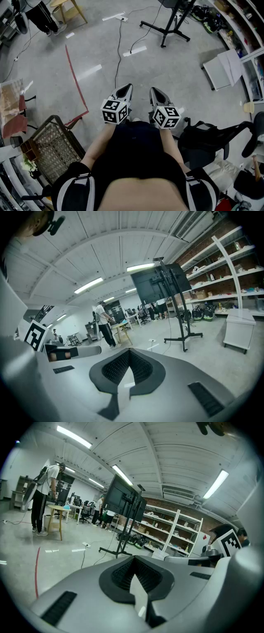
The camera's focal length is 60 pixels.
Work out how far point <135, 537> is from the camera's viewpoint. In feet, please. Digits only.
8.8
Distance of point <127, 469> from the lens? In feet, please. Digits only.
6.7
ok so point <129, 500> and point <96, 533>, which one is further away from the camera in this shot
point <96, 533>
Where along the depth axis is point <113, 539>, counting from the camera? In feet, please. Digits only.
7.7
